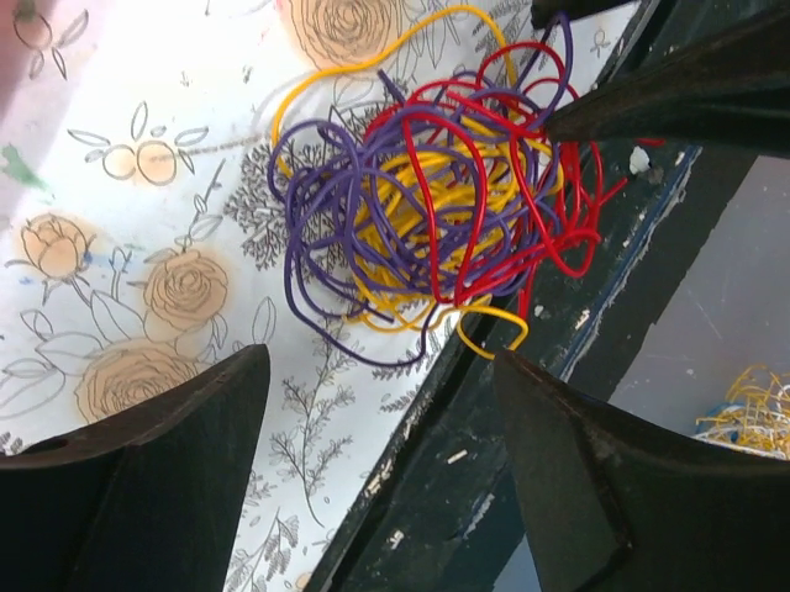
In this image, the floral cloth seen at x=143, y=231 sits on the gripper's left.
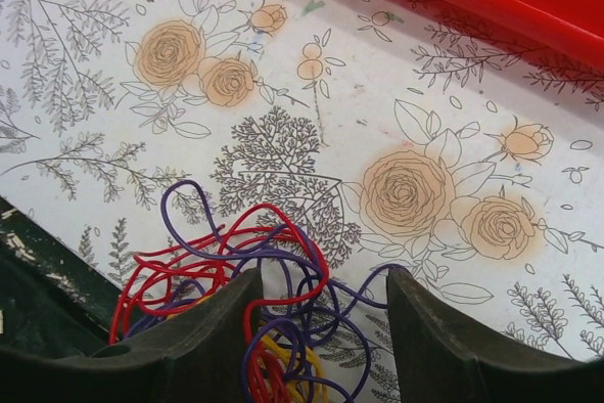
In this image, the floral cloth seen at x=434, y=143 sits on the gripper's right.
